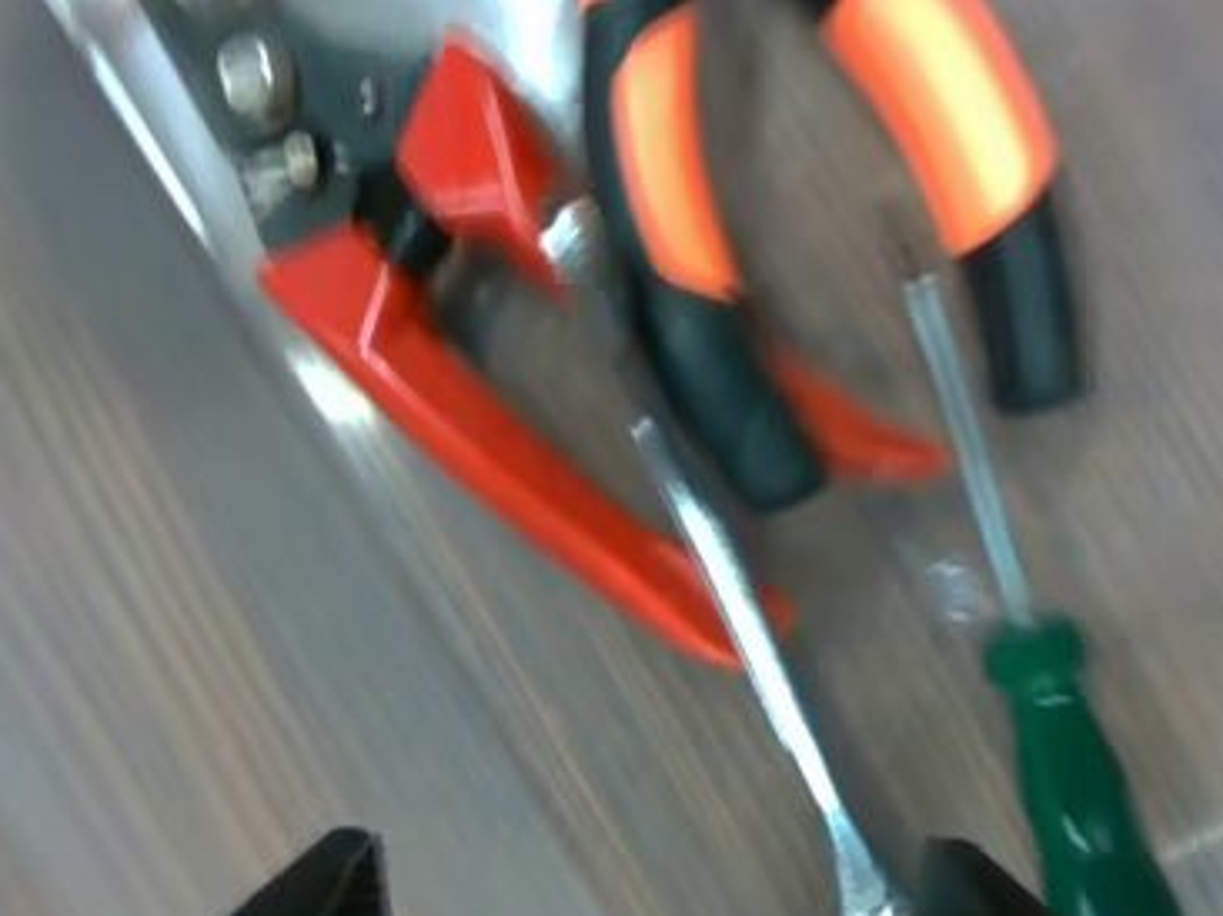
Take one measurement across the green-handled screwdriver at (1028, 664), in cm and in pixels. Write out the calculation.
Physical size: about 1.5 cm
Endpoints: (990, 678), (1084, 645)
Apparent size = sqrt((1084 - 990)^2 + (678 - 645)^2) = 100 px
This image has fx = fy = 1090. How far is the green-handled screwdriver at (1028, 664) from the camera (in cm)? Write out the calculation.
Distance from the camera = focal length * physical size / apparent size = 1090 * 1.5 / 100 = 16.4 cm
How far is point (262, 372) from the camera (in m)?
0.191
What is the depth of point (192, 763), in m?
0.208
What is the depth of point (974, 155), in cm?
13.9
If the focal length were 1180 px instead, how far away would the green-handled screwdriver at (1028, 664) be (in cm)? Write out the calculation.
Distance from the camera = focal length * physical size / apparent size = 1180 * 1.5 / 100 = 17.7 cm
